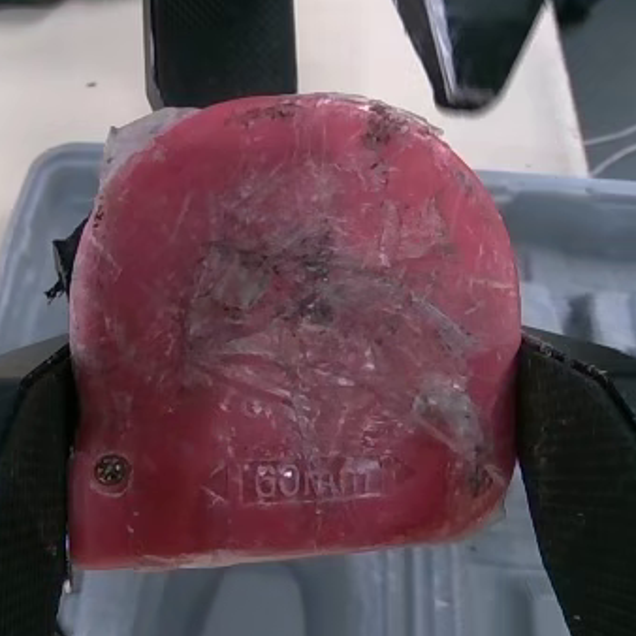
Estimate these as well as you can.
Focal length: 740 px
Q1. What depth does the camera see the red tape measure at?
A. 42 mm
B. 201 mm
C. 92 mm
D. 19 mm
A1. C. 92 mm

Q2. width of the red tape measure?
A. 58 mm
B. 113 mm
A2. A. 58 mm

